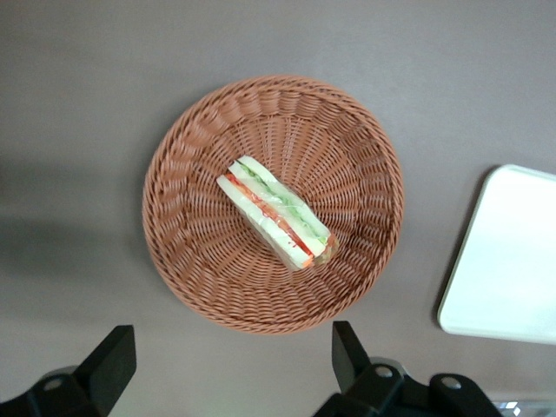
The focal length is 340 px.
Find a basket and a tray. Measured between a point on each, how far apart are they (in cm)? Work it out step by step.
Basket: at (201, 261), depth: about 40.9 cm
Tray: at (504, 261), depth: about 51.6 cm
Offset in the image plane: about 44.2 cm
Depth offset = 51.6 - 40.9 = 10.7 cm
Distance = sqrt(offset in the image plane^2 + depth offset^2) = sqrt(44.2^2 + 10.7^2) = 45.5 cm
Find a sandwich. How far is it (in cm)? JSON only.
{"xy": [278, 213], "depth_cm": 32.8}
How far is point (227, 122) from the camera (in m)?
0.370
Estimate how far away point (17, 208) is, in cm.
36.6
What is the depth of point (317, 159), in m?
0.406
